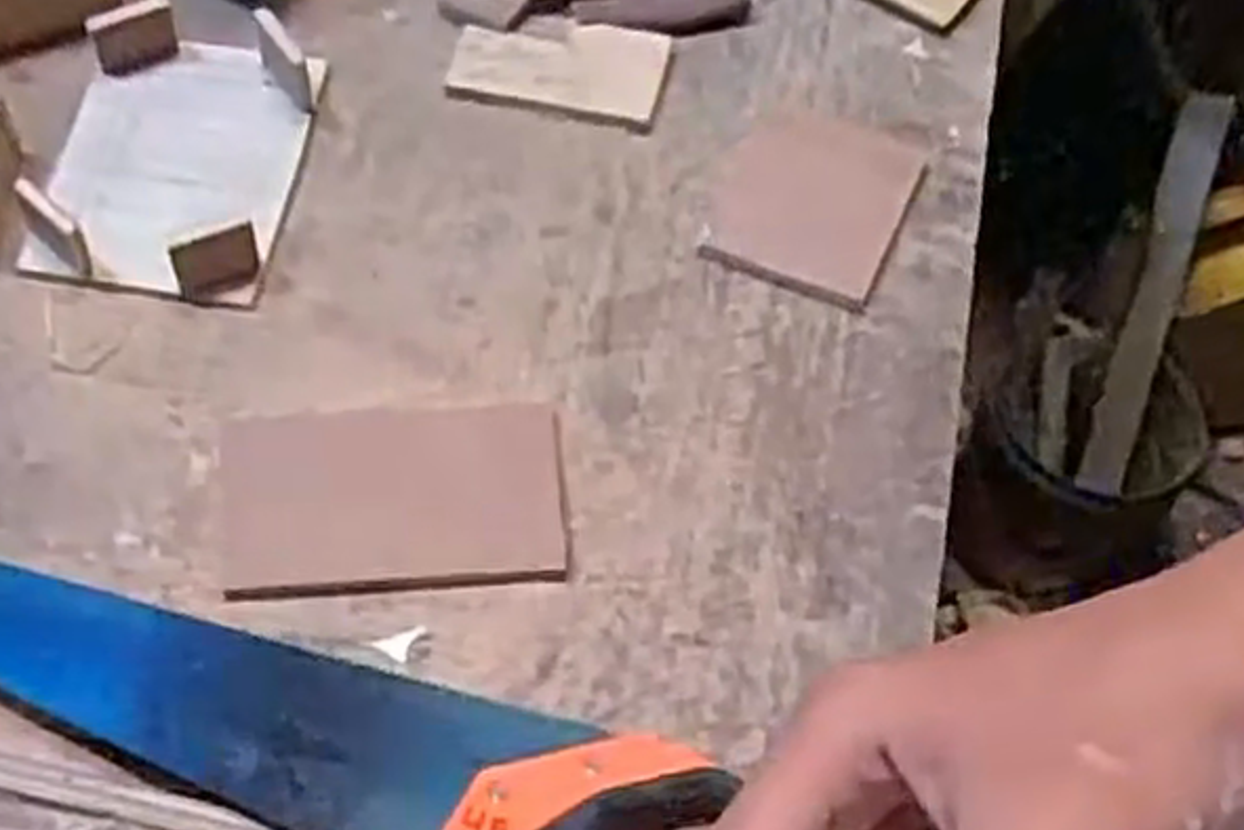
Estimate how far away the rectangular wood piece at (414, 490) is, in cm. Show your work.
Opposite edges: (215, 512), (566, 488)
Physical size ≈ 16.4 cm
Apparent size = √((566 − 215)² + (512 − 488)²) = 352 px
Focal length ≈ 1510 px
Depth = focal length × physical size ÷ apparent size = 1510 × 16.4 ÷ 352 = 70.4 cm
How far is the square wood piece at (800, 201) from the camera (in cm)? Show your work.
Opposite edges: (720, 170), (898, 237)
Physical size ≈ 10.1 cm
Apparent size = √((898 − 720)² + (237 − 170)²) = 190 px
Depth = focal length × physical size ÷ apparent size = 1510 × 10.1 ÷ 190 = 80.3 cm
